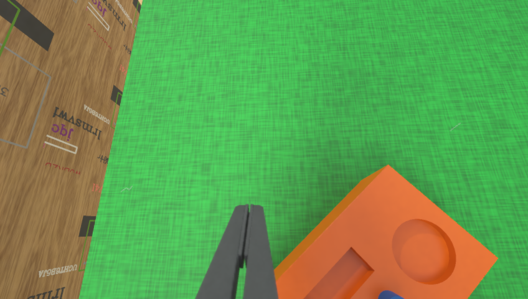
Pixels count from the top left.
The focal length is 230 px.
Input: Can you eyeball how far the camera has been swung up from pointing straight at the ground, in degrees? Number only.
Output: 19
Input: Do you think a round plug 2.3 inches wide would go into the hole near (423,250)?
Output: No
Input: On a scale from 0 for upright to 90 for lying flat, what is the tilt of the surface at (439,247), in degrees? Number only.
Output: 90
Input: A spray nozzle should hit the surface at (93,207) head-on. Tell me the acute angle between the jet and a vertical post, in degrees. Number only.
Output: 90
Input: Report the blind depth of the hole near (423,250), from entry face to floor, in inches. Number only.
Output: 0.2
